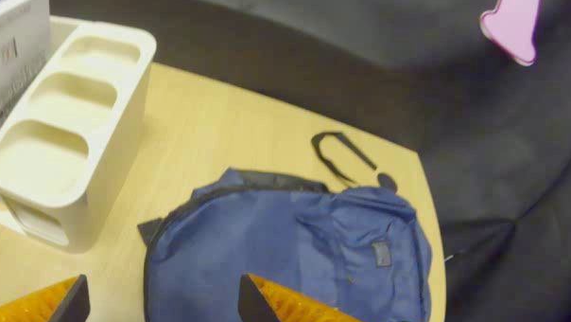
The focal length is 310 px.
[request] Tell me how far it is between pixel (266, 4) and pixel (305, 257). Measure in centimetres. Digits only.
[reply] 48
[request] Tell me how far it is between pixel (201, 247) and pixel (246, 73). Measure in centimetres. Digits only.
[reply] 45
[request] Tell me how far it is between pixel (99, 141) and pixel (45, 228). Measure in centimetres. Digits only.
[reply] 13
